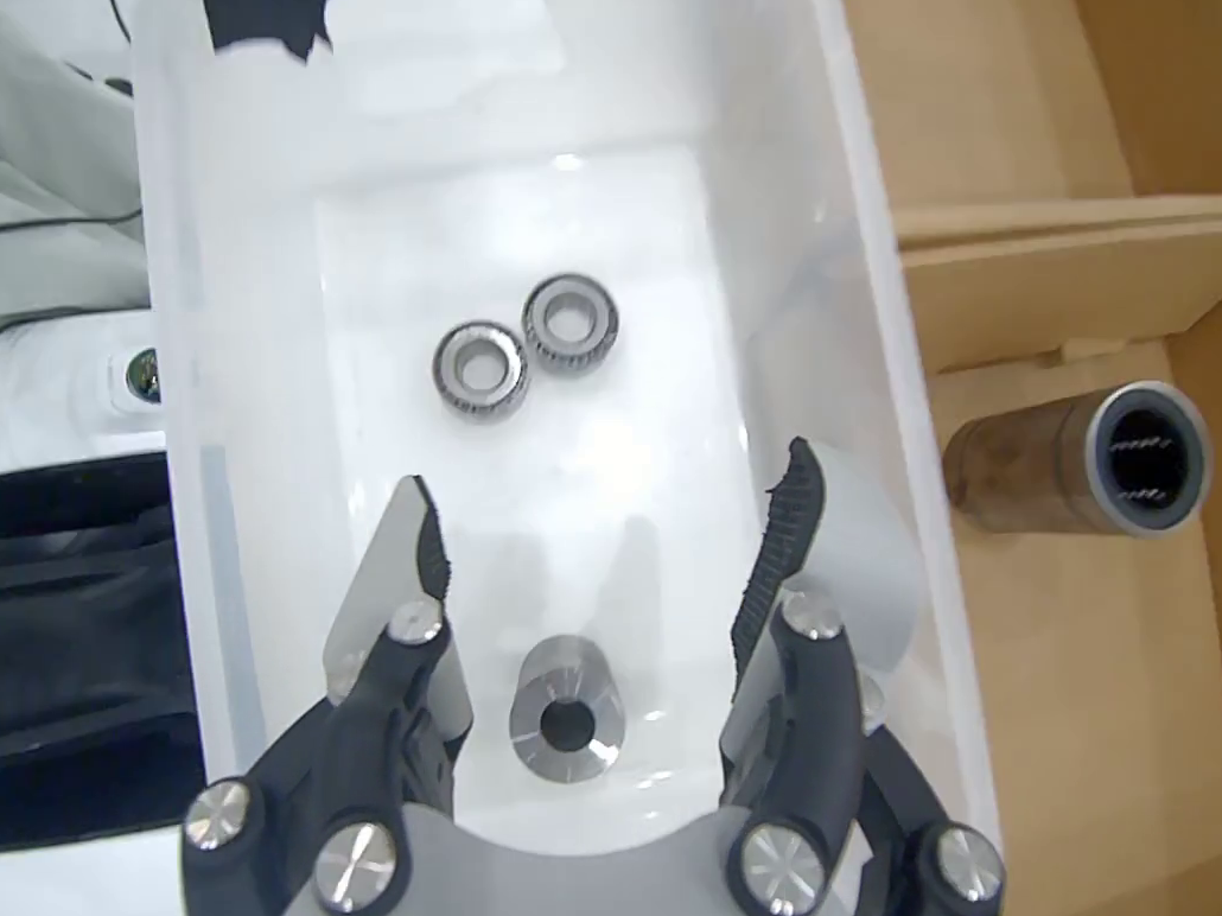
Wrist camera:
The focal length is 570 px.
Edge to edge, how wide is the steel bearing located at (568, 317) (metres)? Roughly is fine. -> The steel bearing located at (568, 317): about 0.04 metres.
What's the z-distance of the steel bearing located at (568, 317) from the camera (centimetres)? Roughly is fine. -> The camera is 24 centimetres from the steel bearing located at (568, 317).
